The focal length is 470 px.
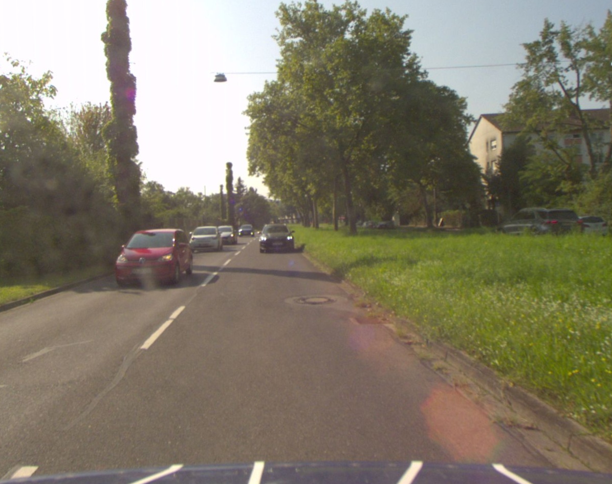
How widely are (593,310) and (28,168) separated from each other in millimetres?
16947

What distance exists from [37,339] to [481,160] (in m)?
71.2

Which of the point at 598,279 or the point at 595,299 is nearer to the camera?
the point at 595,299

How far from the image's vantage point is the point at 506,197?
61.4m

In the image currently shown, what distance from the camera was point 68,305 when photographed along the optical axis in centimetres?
977

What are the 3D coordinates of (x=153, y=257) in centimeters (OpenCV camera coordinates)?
(-406, 41, 1189)

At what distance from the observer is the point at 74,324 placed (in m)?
7.83

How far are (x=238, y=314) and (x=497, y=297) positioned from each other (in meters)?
4.29

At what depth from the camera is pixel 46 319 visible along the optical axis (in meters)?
8.48

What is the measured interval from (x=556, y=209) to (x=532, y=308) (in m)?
46.3

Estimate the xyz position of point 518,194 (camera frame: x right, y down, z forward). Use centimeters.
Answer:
(2642, -615, 6230)

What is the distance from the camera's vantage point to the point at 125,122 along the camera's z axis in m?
19.1

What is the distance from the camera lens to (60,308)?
9.51m

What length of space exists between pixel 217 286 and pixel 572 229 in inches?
619

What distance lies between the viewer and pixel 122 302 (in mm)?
10062

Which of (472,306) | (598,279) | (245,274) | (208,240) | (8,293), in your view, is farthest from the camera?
(208,240)

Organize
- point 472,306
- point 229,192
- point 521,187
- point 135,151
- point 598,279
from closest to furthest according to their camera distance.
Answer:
point 472,306, point 598,279, point 135,151, point 521,187, point 229,192

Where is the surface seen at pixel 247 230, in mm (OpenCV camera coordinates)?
(-7562, -1455, 57019)

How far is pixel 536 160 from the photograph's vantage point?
52.5m

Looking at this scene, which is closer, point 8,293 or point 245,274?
point 8,293

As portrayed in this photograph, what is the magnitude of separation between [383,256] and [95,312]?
8.12m

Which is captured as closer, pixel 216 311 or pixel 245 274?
pixel 216 311

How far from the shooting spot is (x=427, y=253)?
13837 millimetres
